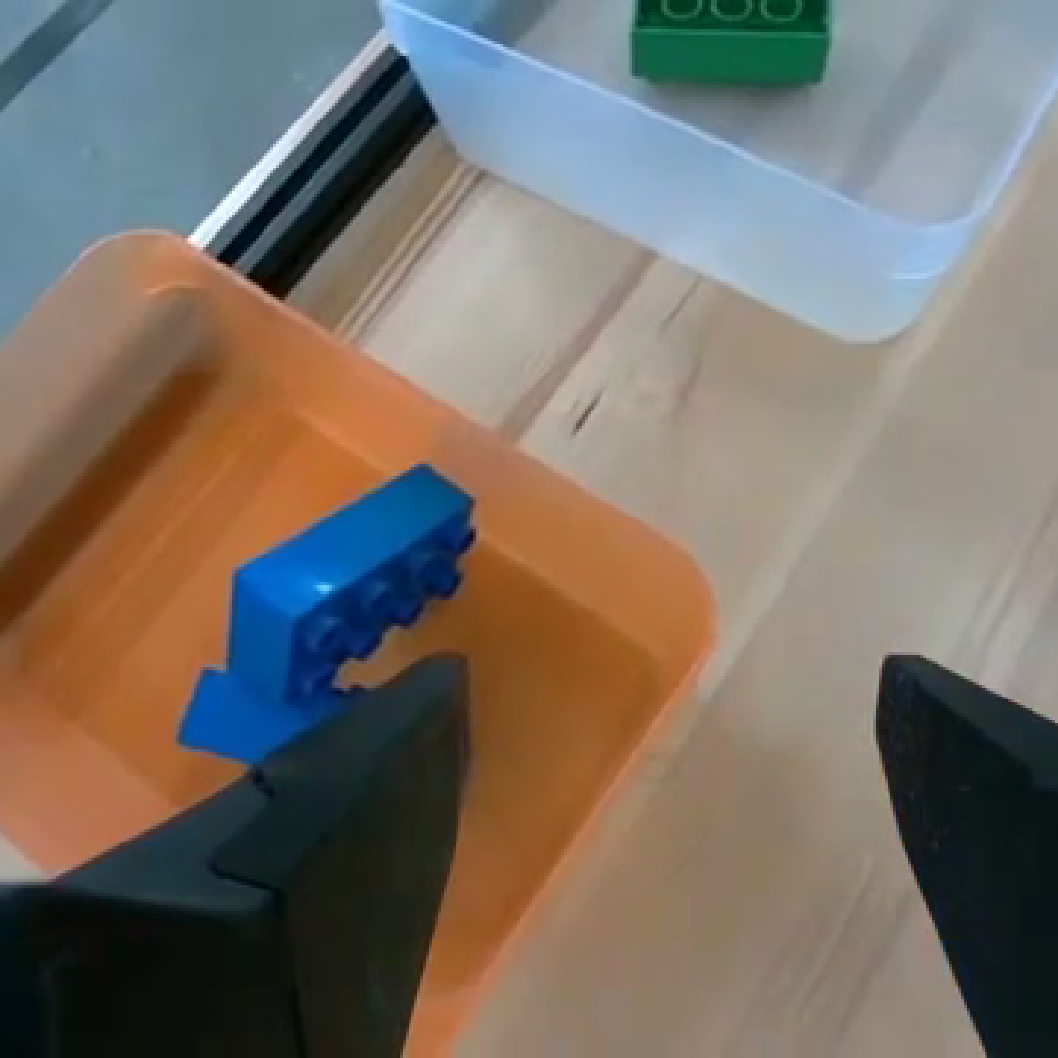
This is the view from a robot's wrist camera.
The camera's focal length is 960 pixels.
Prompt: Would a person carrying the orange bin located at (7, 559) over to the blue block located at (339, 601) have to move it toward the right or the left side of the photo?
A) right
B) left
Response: A

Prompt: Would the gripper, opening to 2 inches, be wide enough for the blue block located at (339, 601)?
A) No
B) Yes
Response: B

